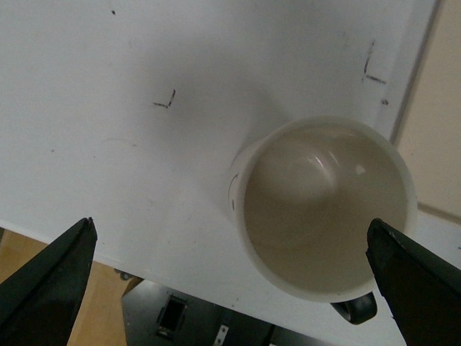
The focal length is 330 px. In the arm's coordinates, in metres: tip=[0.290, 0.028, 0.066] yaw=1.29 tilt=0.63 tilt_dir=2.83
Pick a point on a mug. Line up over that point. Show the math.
Mug: pixel (327, 205)
Where the gripper would land: (197, 200)
Offset right in the picture ≈ 0.096 m
Offset up in the picture ≈ -0.002 m
Picture right, in the arm's axes = (cos(yaw), sin(yaw)) = (cos(1.29), sin(1.29)) = (0.277, 0.961)
Picture up, in the arm's axes = (-sin(yaw), cos(yaw)) = (-0.961, 0.277)
Move = offset right × picture right + offset up × picture up = 0.096 × (0.277, 0.961) + (-0.002) × (-0.961, 0.277) = (0.029, 0.092) m
New position = tip + move = (0.290, 0.028) + (0.029, 0.092) = (0.319, 0.120) m
Length of the move = √(0.029² + 0.092²) = 0.096 m
Already lined up (within 0.02 m)? 0.096 ≥ 0.02, so no
